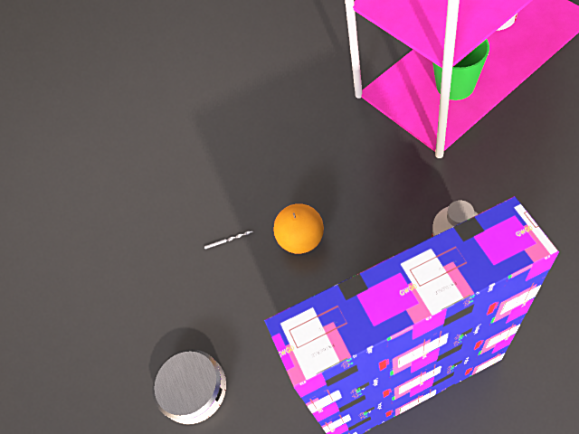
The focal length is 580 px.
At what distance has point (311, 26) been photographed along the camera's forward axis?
102.5cm

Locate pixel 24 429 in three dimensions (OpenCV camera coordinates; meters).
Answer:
(-0.333, 0.268, 0.755)

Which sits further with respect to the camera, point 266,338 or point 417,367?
point 266,338

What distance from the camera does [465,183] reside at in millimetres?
819

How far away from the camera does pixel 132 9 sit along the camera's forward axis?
1125 mm

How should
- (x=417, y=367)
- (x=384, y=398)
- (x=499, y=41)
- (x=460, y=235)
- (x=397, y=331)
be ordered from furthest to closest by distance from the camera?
(x=499, y=41) > (x=384, y=398) > (x=417, y=367) > (x=460, y=235) > (x=397, y=331)

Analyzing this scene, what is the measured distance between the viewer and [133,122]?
98.2cm

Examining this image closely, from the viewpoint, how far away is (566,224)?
76.1 cm

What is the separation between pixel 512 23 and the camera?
3.058 ft

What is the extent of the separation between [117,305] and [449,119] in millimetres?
554

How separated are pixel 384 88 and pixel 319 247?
295 millimetres

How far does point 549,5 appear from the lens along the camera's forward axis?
950mm

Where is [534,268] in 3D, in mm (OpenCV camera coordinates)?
(190, 41, 440)

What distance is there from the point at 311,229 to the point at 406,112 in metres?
0.267

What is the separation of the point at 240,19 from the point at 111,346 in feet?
2.024

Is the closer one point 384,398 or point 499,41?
point 384,398

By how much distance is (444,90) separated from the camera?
72.0 centimetres
